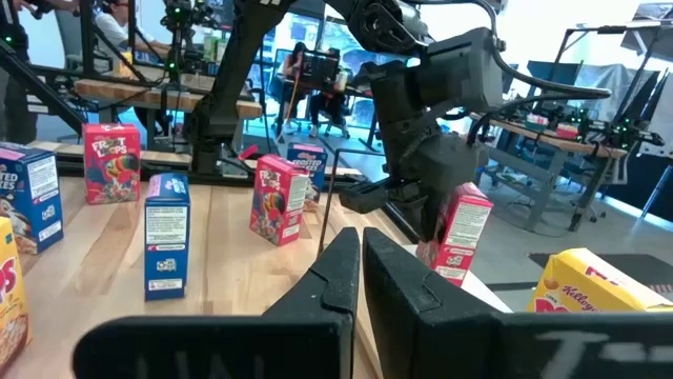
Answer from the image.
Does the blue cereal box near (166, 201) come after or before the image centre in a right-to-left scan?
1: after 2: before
1
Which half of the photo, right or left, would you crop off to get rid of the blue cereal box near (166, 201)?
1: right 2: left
2
